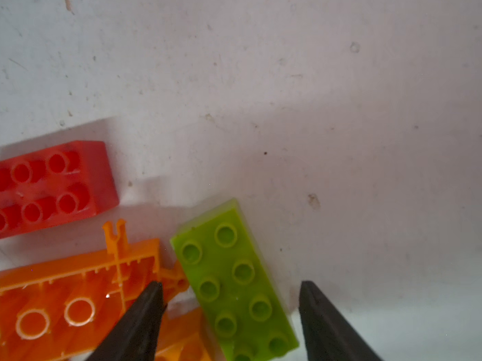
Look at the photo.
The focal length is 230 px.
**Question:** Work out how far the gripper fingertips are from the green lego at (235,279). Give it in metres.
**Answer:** Close to 0.007 m.

